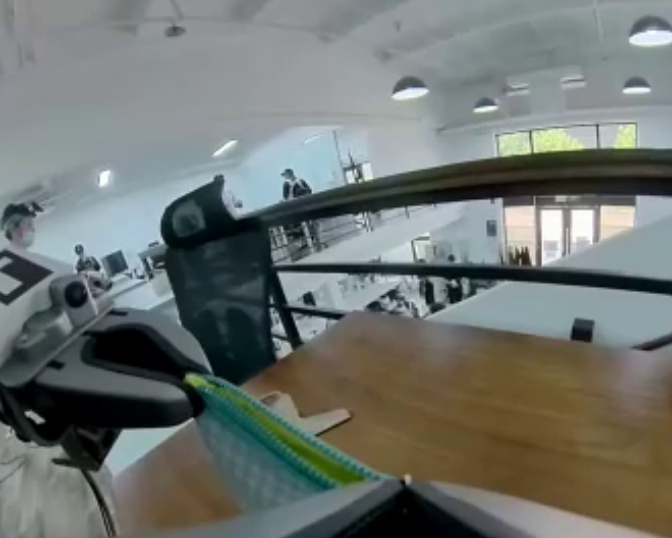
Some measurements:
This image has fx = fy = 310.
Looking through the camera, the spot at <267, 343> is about 0.96m away.
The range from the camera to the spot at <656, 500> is 0.13m.
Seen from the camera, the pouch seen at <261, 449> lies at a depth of 0.13m.
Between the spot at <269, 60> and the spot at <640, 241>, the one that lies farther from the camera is the spot at <269, 60>.
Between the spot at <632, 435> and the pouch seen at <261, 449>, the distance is 0.36m.
